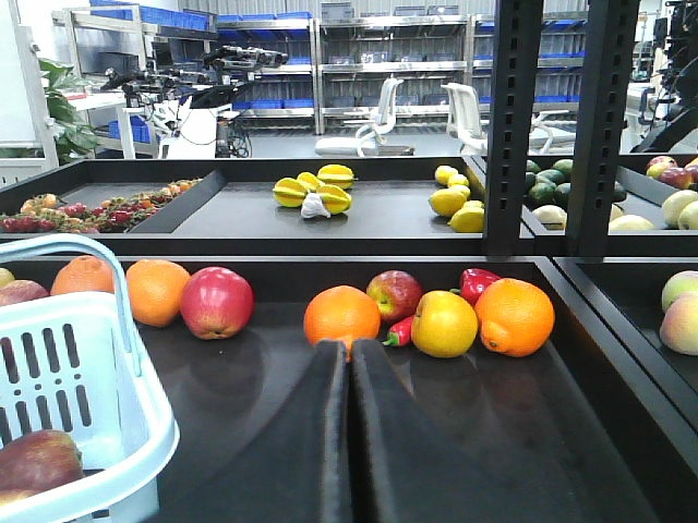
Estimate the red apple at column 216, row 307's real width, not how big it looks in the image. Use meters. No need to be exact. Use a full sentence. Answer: The span of the red apple at column 216, row 307 from edge to edge is 0.09 m.
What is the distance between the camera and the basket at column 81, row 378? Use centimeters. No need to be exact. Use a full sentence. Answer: The basket at column 81, row 378 sits 51 cm from the camera.
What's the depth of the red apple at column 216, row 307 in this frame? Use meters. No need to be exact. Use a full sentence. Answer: The distance from the camera to the red apple at column 216, row 307 is 0.69 m.
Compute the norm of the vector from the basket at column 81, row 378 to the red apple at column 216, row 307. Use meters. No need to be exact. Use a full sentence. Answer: The basket at column 81, row 378 and the red apple at column 216, row 307 sit about 0.20 m from each other.
